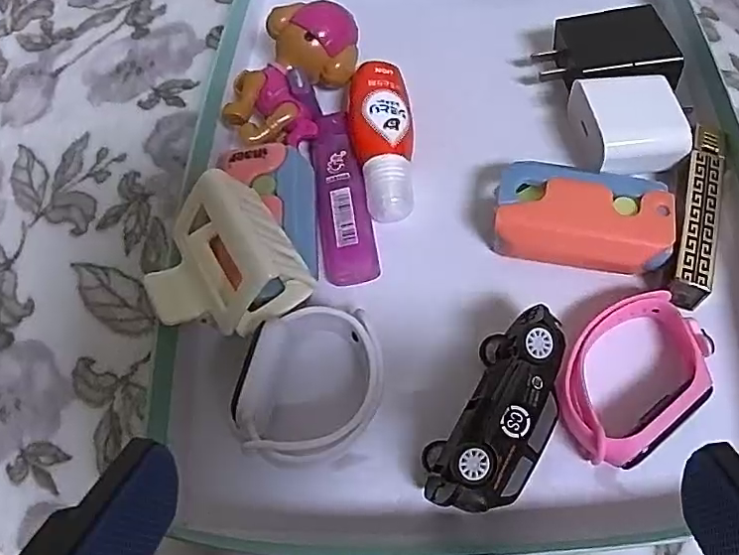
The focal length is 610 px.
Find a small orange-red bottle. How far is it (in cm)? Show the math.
Pixel: (377, 95)
Endpoints: (351, 142), (413, 140)
Apparent size = √((413 - 351)² + (142 - 140)²) = 62 px
Actual size ≈ 2.5 cm
Distance = focal length × actual size / apparent size = 610 × 2.5 / 62 = 24.6 cm
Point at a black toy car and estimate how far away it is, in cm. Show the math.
Pixel: (482, 464)
Endpoints: (453, 506), (555, 318)
Apparent size = √((555 - 453)² + (506 - 318)²) = 214 px
Actual size ≈ 6.7 cm
Distance = focal length × actual size / apparent size = 610 × 6.7 / 214 = 19.1 cm
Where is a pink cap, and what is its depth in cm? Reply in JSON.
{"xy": [327, 20], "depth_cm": 25.6}
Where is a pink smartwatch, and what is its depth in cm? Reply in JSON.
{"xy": [680, 329], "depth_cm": 20.9}
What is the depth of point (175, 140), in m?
0.280
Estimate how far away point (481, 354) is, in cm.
21.6
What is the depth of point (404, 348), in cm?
22.5
